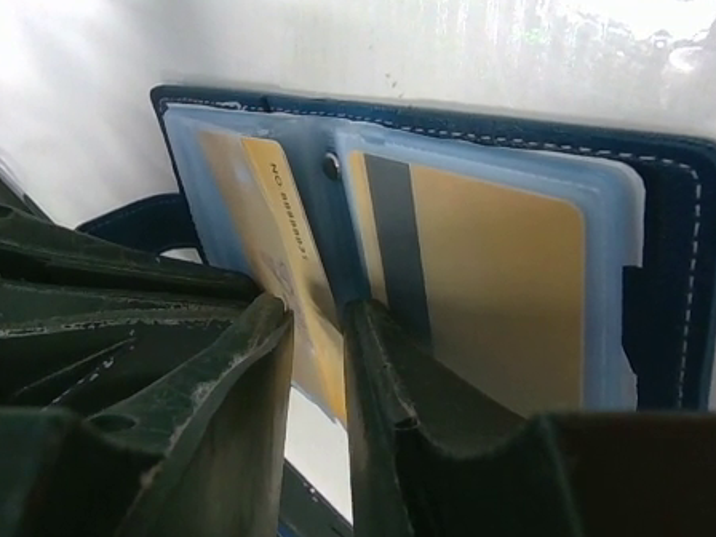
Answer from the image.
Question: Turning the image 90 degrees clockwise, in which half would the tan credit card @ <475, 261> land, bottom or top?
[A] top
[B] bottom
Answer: [B]

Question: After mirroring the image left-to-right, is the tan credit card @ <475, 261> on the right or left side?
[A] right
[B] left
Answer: [B]

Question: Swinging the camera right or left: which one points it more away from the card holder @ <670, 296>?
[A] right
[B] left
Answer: [B]

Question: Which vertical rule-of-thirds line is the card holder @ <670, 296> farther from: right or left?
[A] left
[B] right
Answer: [A]

